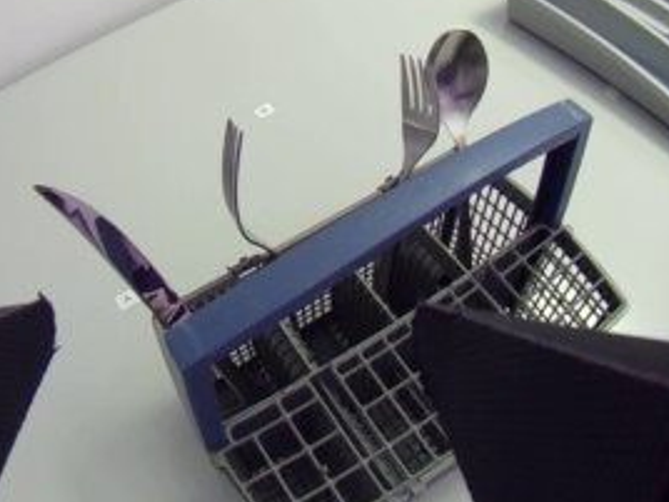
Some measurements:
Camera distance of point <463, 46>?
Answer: 31.0 cm
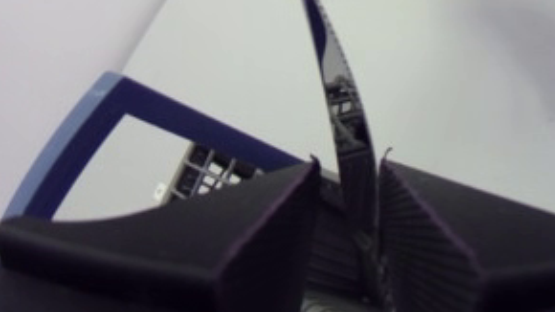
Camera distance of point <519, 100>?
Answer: 24.8 cm
